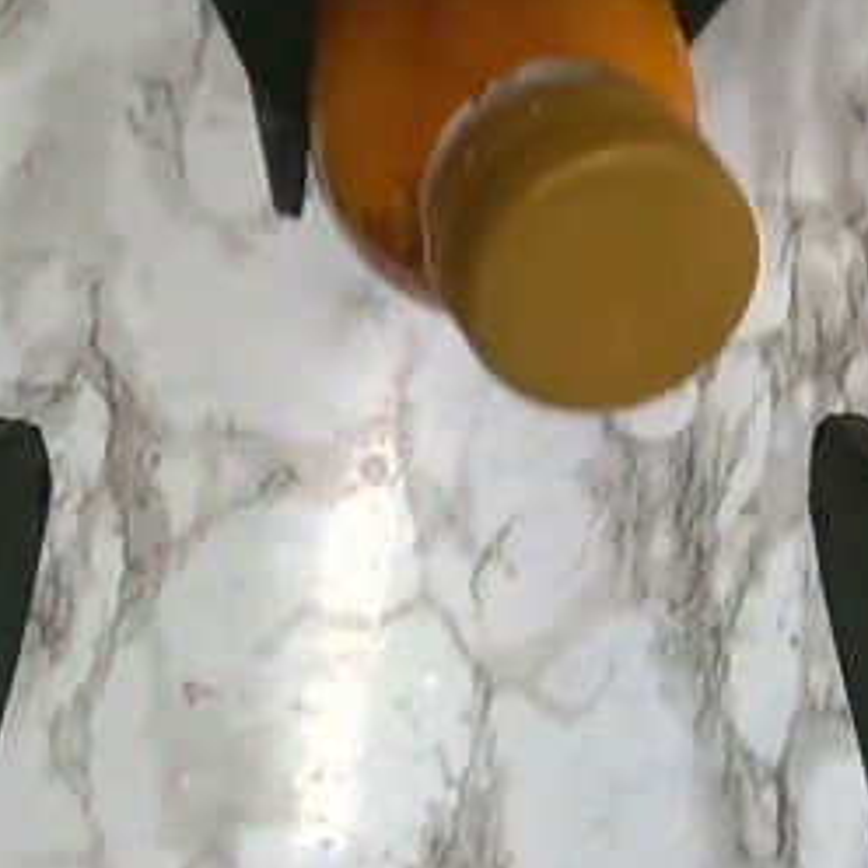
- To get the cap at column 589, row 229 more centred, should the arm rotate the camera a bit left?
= no
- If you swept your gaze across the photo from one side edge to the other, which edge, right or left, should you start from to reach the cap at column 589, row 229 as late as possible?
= left
